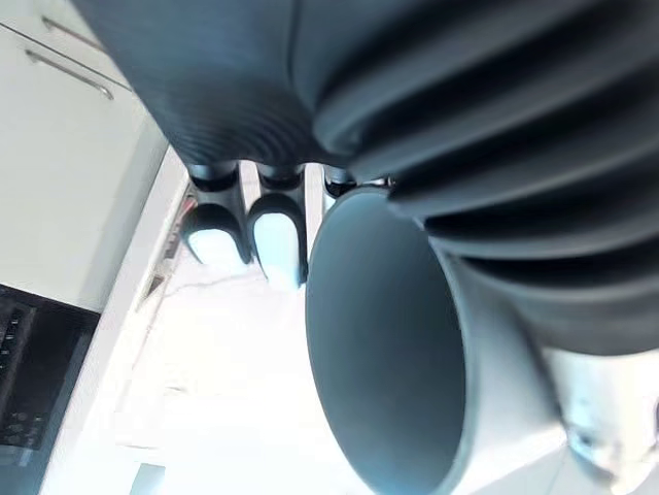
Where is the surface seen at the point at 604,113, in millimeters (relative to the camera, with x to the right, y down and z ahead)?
(42, -22, 49)

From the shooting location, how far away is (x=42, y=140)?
0.530 meters

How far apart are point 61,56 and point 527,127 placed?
74.8 centimetres

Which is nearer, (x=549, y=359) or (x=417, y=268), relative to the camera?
(x=549, y=359)

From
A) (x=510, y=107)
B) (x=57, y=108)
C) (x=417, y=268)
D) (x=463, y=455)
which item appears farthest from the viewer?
(x=57, y=108)

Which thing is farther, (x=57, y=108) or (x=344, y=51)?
(x=57, y=108)

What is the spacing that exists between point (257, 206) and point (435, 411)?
0.322 ft

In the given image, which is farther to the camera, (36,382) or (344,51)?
(36,382)

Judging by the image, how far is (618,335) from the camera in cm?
6.3

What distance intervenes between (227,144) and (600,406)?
114mm

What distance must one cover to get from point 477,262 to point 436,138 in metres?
0.029

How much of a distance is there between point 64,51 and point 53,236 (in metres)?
0.315

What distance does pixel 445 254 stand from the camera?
0.071 metres

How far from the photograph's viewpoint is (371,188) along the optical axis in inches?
4.02

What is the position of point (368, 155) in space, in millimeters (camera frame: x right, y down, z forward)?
(7, -22, 67)

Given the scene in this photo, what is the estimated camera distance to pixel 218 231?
0.345ft

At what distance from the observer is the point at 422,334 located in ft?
0.428

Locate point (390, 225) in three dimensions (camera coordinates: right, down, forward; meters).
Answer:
(0.020, -0.012, 0.117)

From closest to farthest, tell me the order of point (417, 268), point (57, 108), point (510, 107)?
point (510, 107) → point (417, 268) → point (57, 108)

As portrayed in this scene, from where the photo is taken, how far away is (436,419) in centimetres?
11.5

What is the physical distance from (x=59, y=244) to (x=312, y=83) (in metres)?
0.708

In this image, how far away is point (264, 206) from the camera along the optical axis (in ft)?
0.344

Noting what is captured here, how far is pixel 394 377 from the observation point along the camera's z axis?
131 mm
